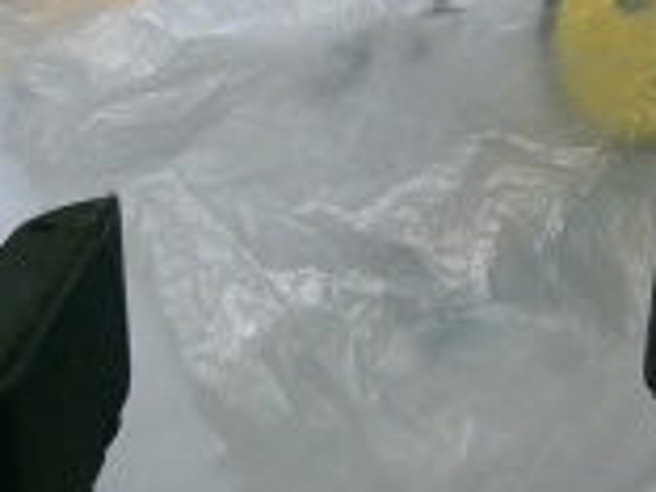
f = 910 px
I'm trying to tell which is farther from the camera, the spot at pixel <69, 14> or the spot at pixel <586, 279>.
spot at pixel <69, 14>
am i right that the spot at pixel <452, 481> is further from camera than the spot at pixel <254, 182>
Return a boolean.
False
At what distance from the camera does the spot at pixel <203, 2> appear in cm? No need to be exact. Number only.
36
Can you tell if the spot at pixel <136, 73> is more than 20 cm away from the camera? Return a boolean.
True
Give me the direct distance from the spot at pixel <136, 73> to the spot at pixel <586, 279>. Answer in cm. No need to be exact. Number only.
19
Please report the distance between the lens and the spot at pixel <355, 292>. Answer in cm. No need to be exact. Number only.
29
